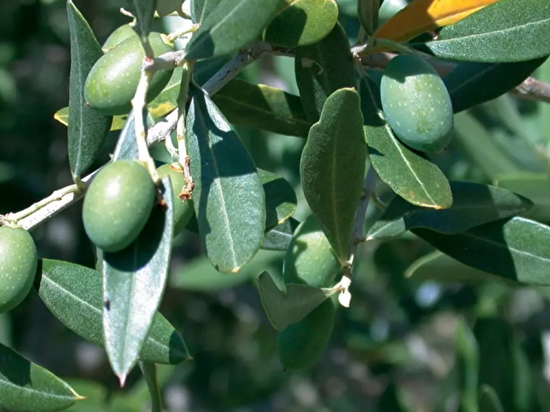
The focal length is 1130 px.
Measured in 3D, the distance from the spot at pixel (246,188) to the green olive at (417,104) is 4.7 cm.
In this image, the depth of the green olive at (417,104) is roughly 27.3 cm.
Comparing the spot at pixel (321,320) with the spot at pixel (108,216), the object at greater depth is the spot at pixel (321,320).
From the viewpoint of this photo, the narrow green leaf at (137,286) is 24.1 cm away.
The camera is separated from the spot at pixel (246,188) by 26.4 cm.
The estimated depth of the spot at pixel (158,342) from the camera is 28.6 cm.
